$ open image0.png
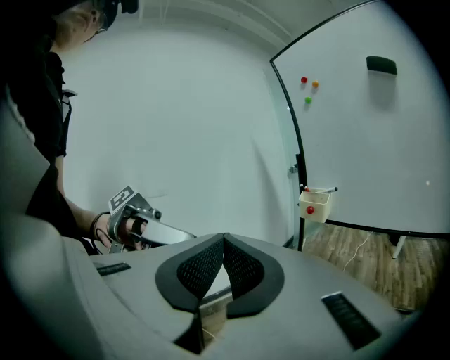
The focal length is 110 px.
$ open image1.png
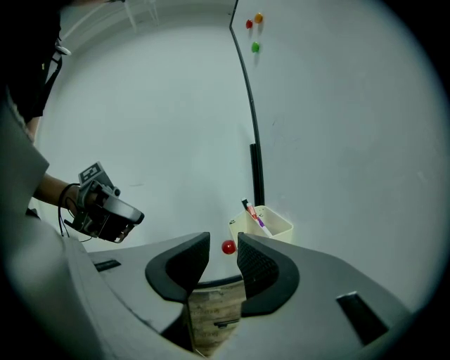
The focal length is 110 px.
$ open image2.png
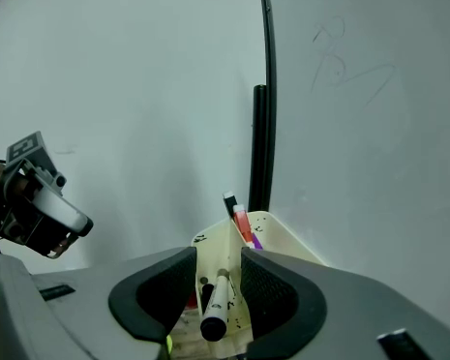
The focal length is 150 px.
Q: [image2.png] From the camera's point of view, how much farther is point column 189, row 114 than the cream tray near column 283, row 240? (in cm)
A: 39.1 cm
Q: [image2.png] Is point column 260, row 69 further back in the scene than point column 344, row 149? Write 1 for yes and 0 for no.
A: 1
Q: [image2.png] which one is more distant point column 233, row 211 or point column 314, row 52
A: Point column 233, row 211
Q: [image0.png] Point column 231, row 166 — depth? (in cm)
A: 77.1 cm
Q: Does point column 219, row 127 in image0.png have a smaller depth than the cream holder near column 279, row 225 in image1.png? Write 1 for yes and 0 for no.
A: 0
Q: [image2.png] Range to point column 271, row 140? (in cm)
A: 17.4 cm
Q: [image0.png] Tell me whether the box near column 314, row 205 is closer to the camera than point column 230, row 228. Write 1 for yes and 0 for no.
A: 1
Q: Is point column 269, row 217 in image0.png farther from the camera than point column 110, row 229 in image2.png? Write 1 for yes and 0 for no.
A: 1
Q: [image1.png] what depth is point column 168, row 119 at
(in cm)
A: 60.8 cm
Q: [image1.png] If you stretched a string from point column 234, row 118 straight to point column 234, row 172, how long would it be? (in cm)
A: 38.2 cm
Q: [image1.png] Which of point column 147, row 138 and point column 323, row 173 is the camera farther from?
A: Point column 147, row 138
